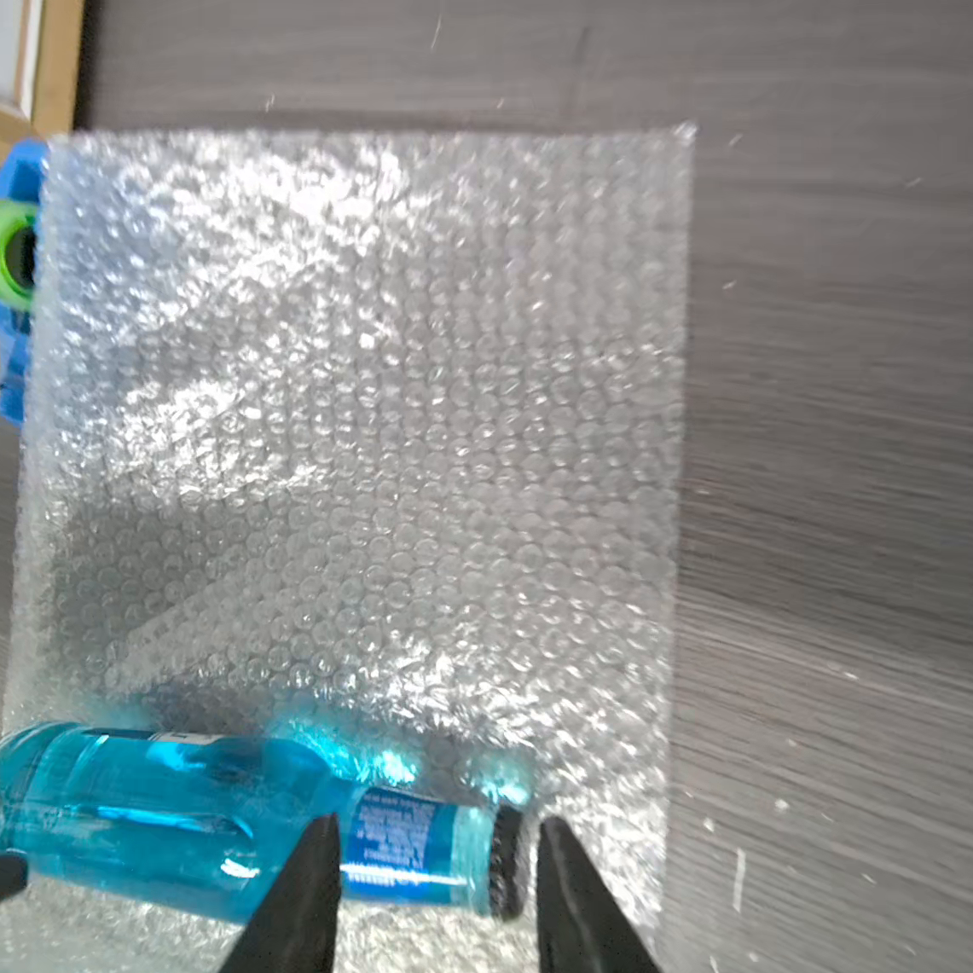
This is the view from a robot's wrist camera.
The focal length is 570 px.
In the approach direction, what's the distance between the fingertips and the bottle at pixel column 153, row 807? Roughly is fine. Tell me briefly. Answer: 71 mm forward.
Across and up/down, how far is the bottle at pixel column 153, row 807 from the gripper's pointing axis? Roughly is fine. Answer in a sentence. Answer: Go 104 mm to the left and 83 mm down.
